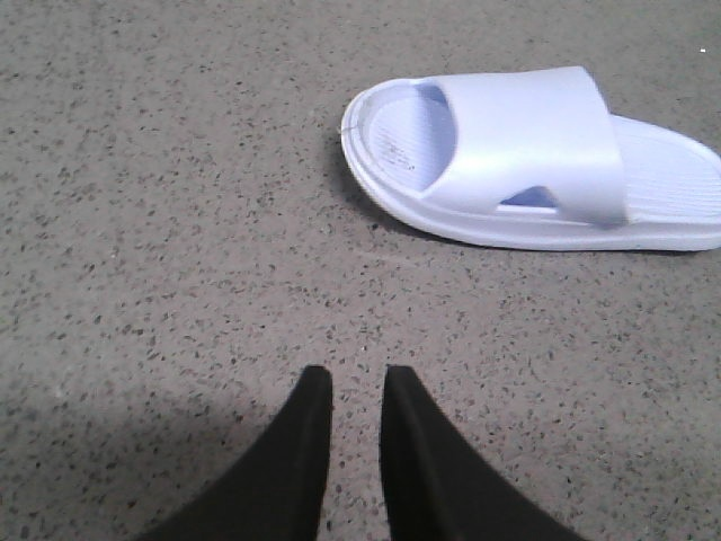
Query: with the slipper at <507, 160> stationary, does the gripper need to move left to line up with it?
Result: No
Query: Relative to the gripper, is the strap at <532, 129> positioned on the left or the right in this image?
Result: Right
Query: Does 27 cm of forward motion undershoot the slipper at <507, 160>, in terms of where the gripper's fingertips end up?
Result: No
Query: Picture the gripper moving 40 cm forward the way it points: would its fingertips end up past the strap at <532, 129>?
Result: Yes
